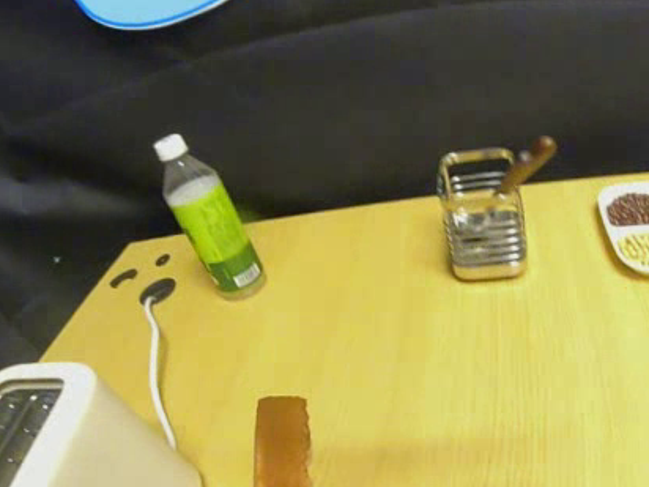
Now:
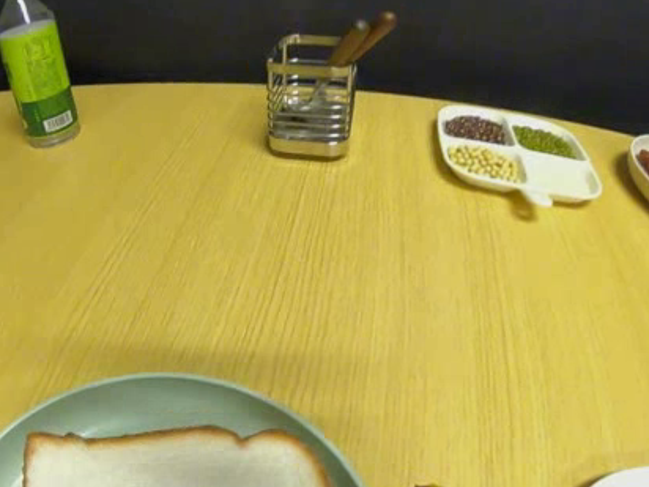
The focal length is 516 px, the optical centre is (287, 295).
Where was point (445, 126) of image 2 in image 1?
[608, 214]
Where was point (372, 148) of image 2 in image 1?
[549, 256]
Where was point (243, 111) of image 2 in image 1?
[417, 235]
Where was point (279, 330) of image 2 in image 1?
[511, 459]
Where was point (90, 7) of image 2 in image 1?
[235, 144]
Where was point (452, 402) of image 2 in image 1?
out of view
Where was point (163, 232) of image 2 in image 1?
[383, 376]
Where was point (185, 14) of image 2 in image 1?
[329, 140]
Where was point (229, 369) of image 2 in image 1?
out of view
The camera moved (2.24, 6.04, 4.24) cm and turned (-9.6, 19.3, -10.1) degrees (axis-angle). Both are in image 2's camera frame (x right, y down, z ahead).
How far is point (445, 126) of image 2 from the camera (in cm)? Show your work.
Same point in image 1: (608, 214)
Lens distortion: too large to triangulate
Depth by eye ≈ 49.0 cm
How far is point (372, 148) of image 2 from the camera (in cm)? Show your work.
Same point in image 1: (549, 256)
Lens distortion: too large to triangulate
Depth by eye ≈ 48.8 cm
